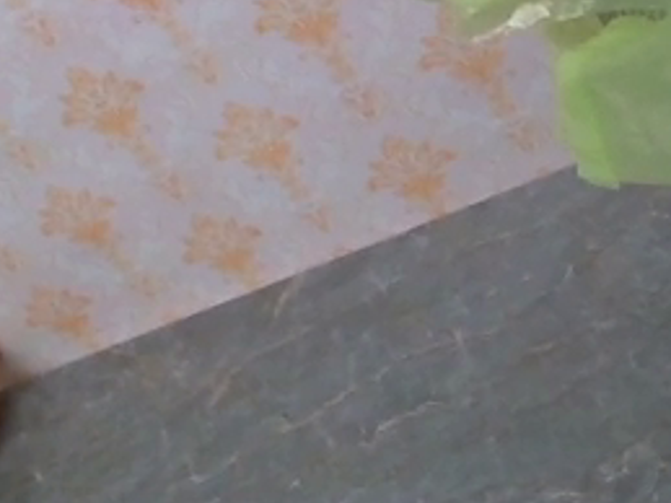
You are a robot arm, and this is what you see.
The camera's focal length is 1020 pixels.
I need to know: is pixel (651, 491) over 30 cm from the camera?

Yes.

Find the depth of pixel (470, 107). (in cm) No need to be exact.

58 cm.

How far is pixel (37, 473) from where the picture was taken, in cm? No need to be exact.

68 cm.

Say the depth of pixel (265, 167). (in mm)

627 mm.

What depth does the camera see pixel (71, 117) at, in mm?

624 mm.

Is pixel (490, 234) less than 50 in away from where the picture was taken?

Yes.

